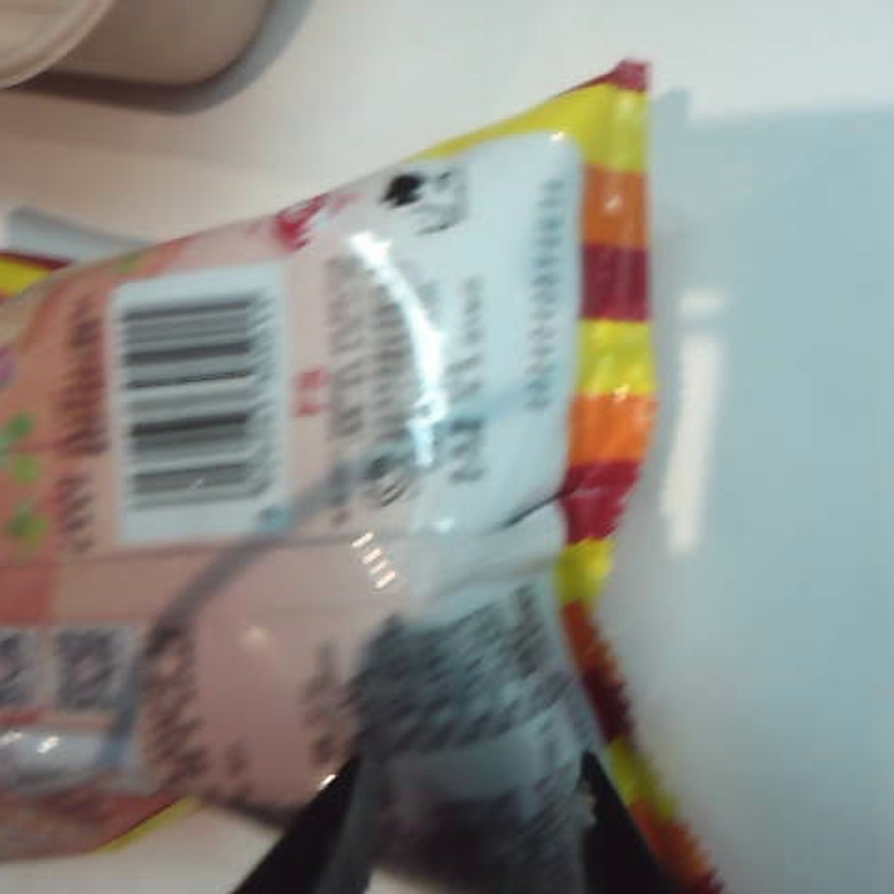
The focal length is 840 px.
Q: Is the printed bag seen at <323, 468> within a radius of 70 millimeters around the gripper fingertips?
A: yes
